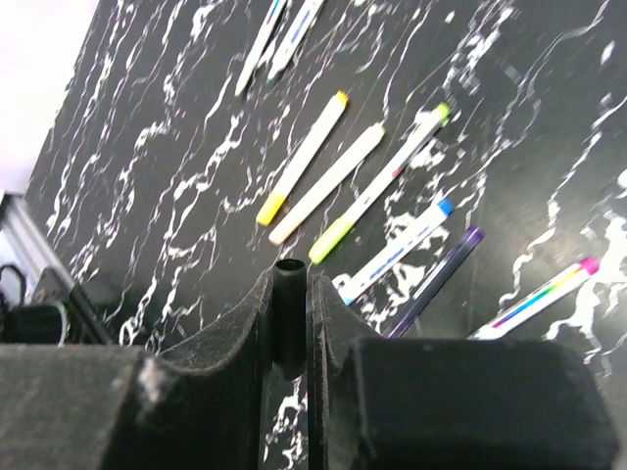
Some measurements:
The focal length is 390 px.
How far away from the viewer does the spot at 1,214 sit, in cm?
Looks like 65.0 centimeters.

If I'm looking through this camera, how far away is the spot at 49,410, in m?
Approximately 0.030 meters.

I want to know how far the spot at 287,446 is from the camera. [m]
Roughly 0.294 meters from the viewpoint.

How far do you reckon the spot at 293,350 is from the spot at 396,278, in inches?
Straight line: 6.0 inches.

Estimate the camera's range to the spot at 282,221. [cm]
Its depth is about 31.4 centimeters.

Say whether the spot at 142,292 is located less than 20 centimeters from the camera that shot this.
no

